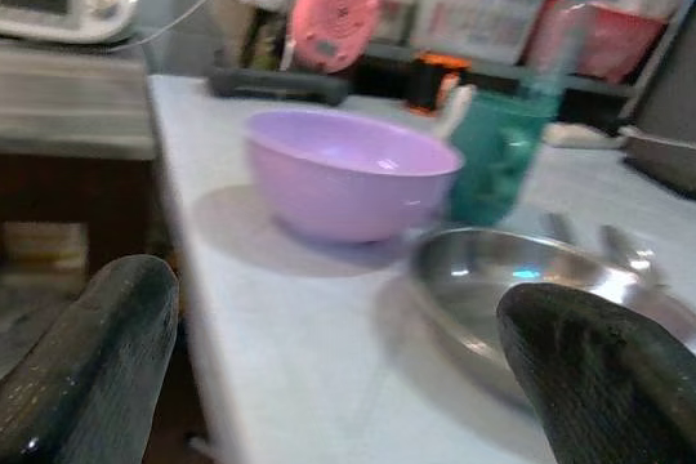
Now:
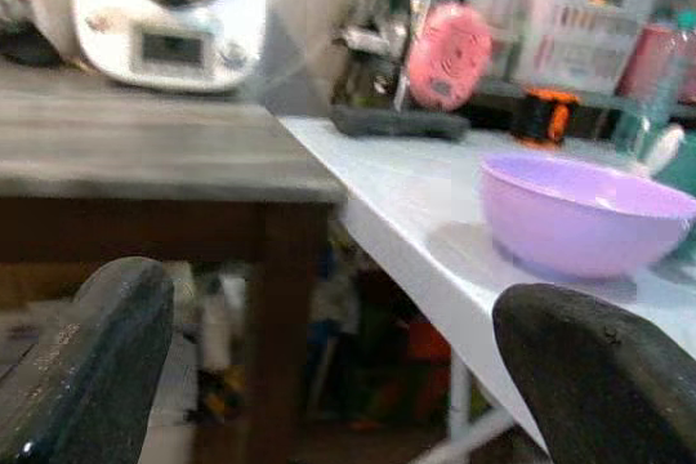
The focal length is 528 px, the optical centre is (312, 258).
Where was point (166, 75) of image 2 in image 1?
[25, 21]
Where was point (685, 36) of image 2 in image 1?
[577, 6]
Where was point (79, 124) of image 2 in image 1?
out of view
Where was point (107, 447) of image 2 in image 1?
on the gripper
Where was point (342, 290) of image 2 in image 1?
hidden
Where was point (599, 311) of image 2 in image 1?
on the gripper
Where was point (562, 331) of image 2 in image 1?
on the gripper
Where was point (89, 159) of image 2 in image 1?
out of view
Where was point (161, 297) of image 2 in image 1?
on the gripper
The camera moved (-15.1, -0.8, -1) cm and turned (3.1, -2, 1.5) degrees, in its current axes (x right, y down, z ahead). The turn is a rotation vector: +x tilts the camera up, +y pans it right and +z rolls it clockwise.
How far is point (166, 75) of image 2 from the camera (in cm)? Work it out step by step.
Match in image 1: (25, 21)
Lens distortion: small
With the camera's turn undone = (25, 21) rotated by (-3.1, 2, -1.5) degrees = (49, 65)
Shift in x = 49 - 166 = -117 px
Pixels from centre = 49 - 312 = -263 px
Depth = (focal length · move right - pixels from centre · move ahead) / shift = (528 · (-15.1) - (-263) · (-1)) / (-117) = (-7972.8 - 263) / (-117) = -8235.8 / (-117) = 70.4 cm
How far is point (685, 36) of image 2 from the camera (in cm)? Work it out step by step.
Match in image 1: (577, 6)
Lens distortion: small
With the camera's turn undone = (577, 6) rotated by (-3.1, 2, -1.5) degrees = (587, 29)
Shift in x = 587 - 685 = -98 px
Pixels from centre = 587 - 312 = 275 px
Depth = (focal length · move right - pixels from centre · move ahead) / shift = (528 · (-15.1) - 275 · (-1)) / (-98) = (-7972.8 - (-275)) / (-98) = -7697.8 / (-98) = 78.5 cm
